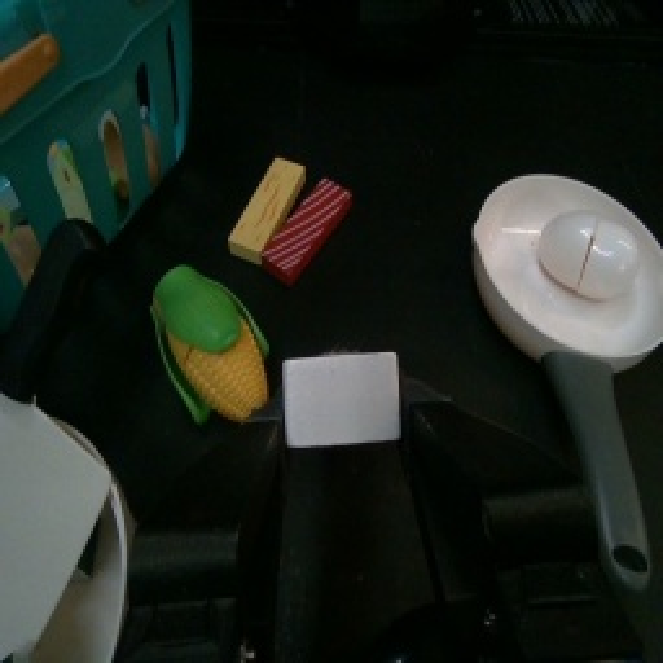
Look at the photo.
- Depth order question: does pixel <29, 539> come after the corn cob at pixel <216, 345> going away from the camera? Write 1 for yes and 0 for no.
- 0
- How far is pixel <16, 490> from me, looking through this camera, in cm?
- About 13.6 centimetres
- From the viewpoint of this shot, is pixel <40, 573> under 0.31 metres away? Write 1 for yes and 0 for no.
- 1
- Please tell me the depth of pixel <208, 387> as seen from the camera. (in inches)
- About 7.5 inches
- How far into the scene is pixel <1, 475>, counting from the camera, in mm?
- About 135 millimetres
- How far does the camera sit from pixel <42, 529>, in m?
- About 0.136 metres
